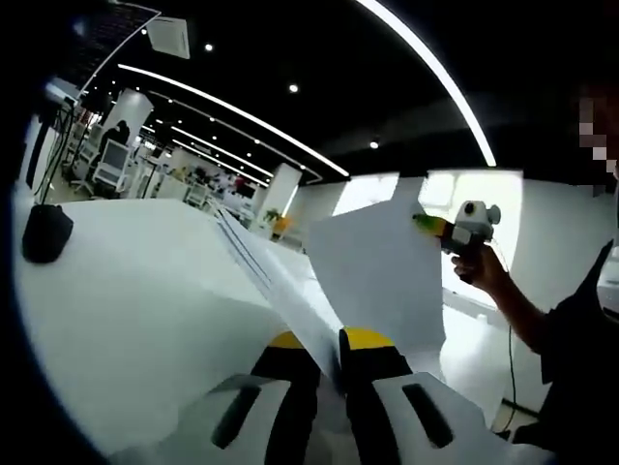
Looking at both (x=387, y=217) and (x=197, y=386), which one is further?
(x=387, y=217)

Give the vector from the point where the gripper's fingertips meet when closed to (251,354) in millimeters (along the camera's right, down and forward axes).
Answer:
(-62, 56, 36)

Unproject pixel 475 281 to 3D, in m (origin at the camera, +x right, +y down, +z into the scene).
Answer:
(0.296, 0.082, 0.307)

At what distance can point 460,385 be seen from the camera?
0.196 m

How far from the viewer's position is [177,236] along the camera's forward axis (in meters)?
0.397

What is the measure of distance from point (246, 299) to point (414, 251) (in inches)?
10.19

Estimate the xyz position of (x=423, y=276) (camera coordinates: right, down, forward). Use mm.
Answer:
(150, 56, 273)

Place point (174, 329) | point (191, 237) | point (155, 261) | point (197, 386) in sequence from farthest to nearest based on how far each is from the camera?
point (191, 237) > point (155, 261) > point (174, 329) > point (197, 386)

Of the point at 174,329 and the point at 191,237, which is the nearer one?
the point at 174,329

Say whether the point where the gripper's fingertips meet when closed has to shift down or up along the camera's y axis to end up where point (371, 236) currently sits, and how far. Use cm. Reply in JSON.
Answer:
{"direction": "up", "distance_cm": 5.3}

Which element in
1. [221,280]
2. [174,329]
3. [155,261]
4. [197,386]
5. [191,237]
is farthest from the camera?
[191,237]

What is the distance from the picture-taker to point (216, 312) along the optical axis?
20.0 cm

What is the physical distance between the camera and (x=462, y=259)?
30.7 centimetres

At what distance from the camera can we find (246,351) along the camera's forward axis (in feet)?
0.526

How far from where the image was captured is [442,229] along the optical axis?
0.273 meters

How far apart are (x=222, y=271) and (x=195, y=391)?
0.943ft

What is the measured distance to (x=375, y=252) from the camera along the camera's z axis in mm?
275

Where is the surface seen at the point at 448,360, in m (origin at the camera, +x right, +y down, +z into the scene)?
(0.252, 0.242, 0.295)

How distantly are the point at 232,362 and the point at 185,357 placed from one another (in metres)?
0.041

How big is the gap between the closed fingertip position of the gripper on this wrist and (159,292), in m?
0.181

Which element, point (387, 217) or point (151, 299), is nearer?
point (151, 299)

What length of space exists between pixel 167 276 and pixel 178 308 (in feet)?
0.245

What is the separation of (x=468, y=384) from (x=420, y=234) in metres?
0.270

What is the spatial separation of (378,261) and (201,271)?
0.278 meters

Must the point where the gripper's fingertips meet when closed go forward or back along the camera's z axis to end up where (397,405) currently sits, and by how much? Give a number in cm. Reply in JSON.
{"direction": "back", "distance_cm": 8.0}

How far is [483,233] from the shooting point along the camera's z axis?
0.276 metres

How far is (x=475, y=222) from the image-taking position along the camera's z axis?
0.891 ft
